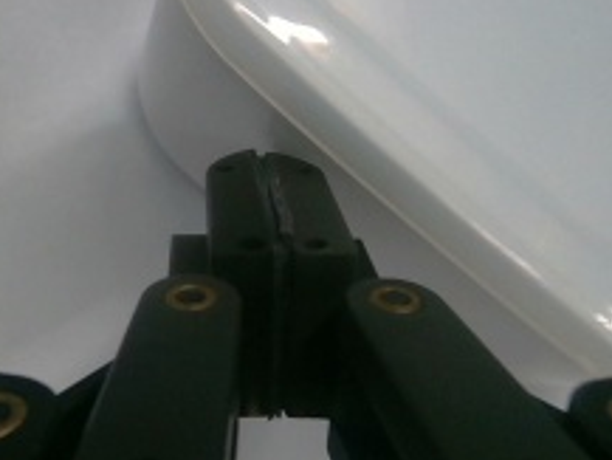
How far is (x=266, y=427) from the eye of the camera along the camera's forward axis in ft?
0.43

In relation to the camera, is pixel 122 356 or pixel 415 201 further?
pixel 415 201

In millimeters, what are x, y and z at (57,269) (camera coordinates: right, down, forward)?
(-52, 8, 122)

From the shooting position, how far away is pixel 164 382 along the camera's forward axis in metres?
0.06

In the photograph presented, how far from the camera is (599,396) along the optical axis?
0.230ft

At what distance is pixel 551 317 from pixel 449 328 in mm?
63

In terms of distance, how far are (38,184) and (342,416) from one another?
0.08 m

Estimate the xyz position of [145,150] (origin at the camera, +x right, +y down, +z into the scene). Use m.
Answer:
(-0.037, -0.018, 0.137)

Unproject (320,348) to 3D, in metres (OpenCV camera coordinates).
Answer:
(0.002, 0.017, 0.088)

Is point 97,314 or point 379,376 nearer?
point 379,376

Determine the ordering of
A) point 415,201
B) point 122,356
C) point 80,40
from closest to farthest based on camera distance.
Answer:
point 122,356 < point 415,201 < point 80,40

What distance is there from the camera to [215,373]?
65 mm

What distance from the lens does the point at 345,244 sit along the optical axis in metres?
0.09

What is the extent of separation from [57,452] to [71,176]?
8.2 centimetres

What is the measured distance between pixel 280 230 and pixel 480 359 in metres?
0.03

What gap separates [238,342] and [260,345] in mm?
16

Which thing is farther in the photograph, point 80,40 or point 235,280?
point 80,40

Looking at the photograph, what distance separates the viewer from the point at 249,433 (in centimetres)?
13.1

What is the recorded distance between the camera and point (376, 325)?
76 mm

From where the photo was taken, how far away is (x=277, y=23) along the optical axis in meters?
0.10

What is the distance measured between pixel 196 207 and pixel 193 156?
0.01 meters

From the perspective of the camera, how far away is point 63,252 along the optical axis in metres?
0.12

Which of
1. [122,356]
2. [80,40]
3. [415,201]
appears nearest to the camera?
[122,356]
